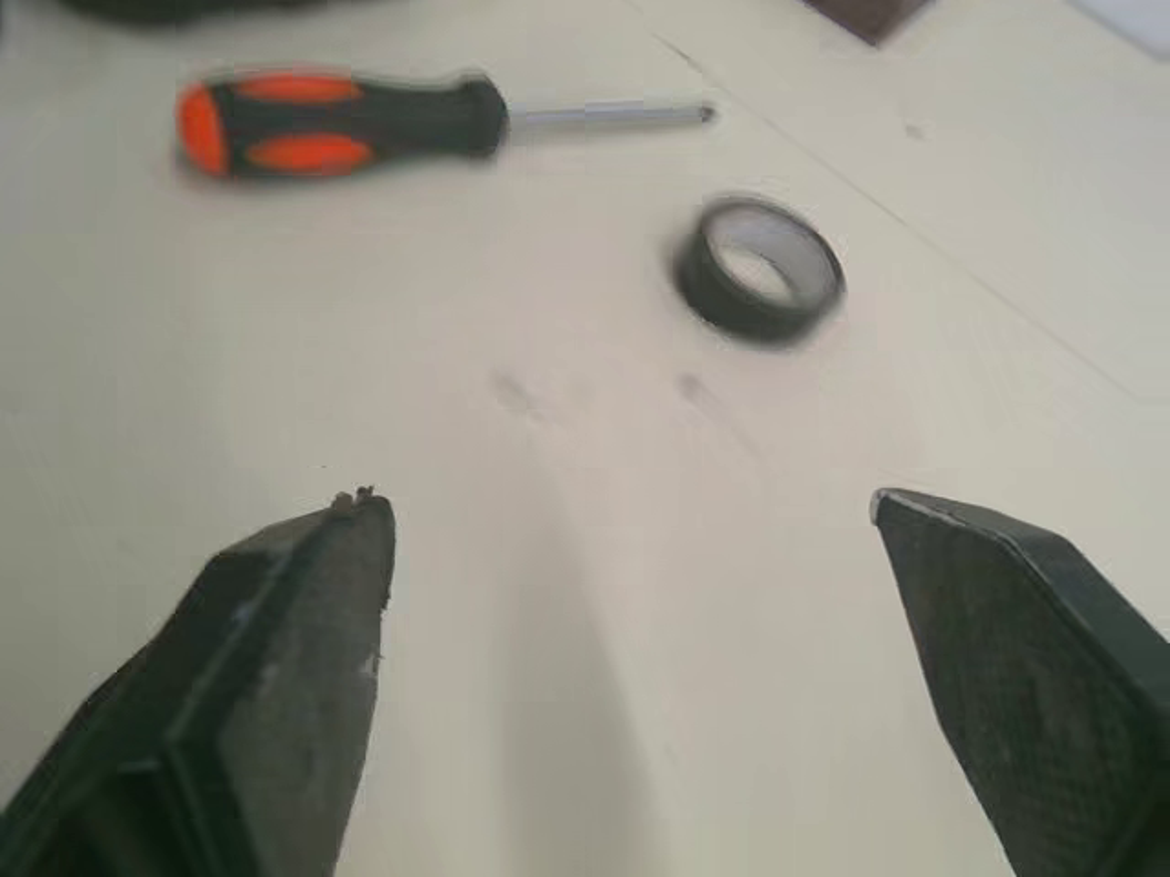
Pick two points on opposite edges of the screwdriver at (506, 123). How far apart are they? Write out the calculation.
True span: about 18.3 cm
Edges: (178, 123), (701, 123)
Apparent span = 701 - 178 = 523 px
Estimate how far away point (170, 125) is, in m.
0.207
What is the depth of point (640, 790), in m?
0.142
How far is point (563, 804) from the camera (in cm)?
13.7
